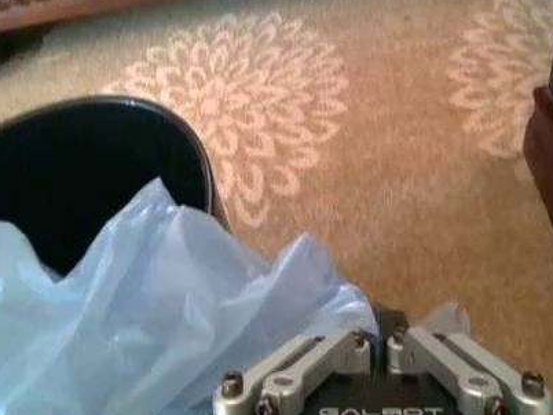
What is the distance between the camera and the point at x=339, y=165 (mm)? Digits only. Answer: 595
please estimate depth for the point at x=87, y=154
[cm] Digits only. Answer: 33.2
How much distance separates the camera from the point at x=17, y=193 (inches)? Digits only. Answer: 13.0
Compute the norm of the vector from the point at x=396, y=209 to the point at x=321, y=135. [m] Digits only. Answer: 0.152
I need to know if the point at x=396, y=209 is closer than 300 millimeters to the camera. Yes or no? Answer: No
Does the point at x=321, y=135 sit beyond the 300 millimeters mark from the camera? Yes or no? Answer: Yes
